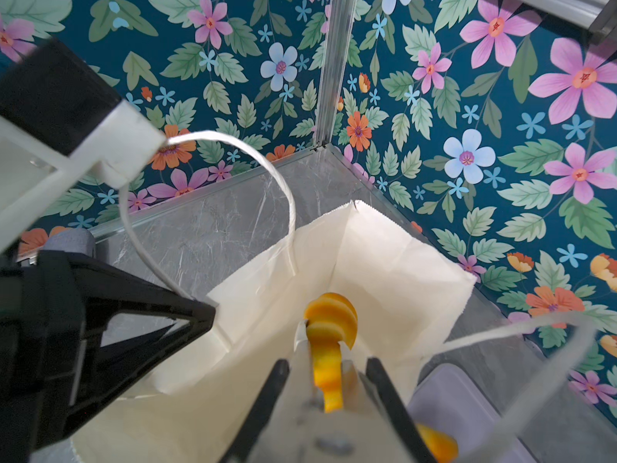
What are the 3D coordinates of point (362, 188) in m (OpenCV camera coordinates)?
(0.134, -0.097, 0.620)

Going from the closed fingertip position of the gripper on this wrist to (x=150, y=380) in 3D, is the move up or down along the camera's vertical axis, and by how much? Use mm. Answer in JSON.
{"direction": "down", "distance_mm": 30}

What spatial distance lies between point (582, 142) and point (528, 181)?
75 millimetres

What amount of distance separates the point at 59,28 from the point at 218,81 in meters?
0.204

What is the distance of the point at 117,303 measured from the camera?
0.388ft

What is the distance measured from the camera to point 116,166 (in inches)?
4.05

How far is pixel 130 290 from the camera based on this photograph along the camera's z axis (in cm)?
12.7

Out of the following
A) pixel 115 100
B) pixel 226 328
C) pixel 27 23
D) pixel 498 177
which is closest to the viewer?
pixel 115 100

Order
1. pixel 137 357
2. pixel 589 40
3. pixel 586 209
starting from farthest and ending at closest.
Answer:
pixel 586 209, pixel 589 40, pixel 137 357

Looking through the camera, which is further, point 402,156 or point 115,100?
point 402,156

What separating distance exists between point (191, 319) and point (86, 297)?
0.186ft

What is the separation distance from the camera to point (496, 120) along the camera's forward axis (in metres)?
0.378

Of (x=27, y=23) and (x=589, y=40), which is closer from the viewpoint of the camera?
(x=589, y=40)

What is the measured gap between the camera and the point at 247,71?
487 mm

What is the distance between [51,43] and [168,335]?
5.10 inches

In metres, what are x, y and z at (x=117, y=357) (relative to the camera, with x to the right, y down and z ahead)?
(-0.096, 0.059, 0.136)

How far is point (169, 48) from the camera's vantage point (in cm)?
39.5

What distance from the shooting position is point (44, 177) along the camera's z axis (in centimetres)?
9.1

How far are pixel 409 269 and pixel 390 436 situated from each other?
0.480 feet

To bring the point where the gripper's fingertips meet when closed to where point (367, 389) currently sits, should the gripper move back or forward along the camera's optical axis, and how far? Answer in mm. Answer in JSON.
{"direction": "back", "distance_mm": 18}

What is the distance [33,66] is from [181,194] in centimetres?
51.4

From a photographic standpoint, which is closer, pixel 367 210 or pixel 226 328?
pixel 226 328

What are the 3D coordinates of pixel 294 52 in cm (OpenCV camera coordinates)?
(-2.7, -33.6, 51.5)

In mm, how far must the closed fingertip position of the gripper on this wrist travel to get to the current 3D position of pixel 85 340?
94

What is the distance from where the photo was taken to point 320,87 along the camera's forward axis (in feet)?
1.992

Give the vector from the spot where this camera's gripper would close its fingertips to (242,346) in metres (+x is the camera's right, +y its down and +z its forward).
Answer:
(-0.052, 0.029, 0.096)

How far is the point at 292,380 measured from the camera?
0.252 ft
